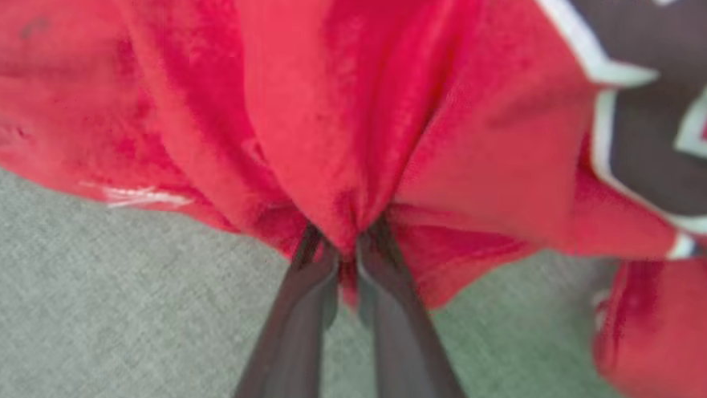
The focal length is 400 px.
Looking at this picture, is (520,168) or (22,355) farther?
(22,355)

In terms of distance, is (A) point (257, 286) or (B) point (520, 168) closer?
(B) point (520, 168)

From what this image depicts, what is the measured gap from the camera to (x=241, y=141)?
0.090 meters

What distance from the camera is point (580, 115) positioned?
0.072 meters

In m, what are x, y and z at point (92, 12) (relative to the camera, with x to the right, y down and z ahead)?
(-0.058, -0.042, 0.083)

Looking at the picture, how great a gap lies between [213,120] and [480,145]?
0.058 metres

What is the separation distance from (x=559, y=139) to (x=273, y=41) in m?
0.058

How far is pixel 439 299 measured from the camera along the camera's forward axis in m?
0.096

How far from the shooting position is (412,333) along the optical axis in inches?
2.46

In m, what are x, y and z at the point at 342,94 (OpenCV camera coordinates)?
(-0.002, -0.021, 0.078)

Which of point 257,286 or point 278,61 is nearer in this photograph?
point 278,61

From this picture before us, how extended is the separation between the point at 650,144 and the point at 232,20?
0.285 feet

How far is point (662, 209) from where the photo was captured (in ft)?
0.241

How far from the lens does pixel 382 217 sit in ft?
0.294

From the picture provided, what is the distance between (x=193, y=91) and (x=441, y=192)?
5.9 centimetres

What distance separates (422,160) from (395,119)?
0.011 m

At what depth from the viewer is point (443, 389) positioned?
0.183 feet

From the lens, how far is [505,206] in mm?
79

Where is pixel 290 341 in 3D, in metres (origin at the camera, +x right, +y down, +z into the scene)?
(-0.010, 0.023, 0.062)

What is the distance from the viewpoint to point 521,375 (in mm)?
100

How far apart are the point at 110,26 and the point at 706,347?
0.473ft
